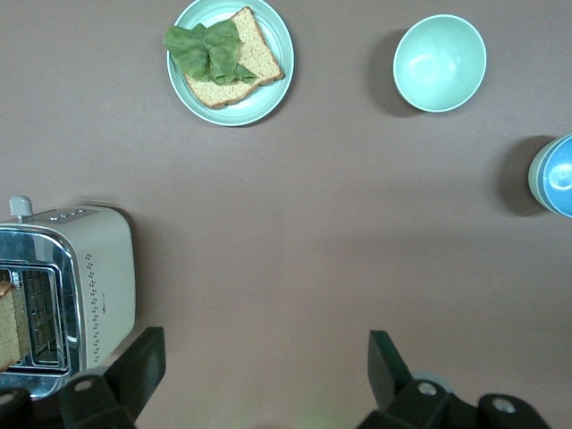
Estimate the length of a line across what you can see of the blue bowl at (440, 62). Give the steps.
Actual span ≈ 13.1 cm
Edges: (393, 63), (485, 63)
Span in pixels = 485 - 393 = 92 px
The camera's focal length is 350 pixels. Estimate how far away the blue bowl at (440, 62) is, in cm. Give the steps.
Distance = focal length × actual span / span in pixels = 350 × 13.1 / 92 = 49.8 cm
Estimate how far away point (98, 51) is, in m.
0.563
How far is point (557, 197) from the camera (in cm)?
53.0
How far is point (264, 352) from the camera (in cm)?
65.8
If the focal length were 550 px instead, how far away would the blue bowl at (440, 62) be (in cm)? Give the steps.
Distance = focal length × actual span / span in pixels = 550 × 13.1 / 92 = 78.3 cm
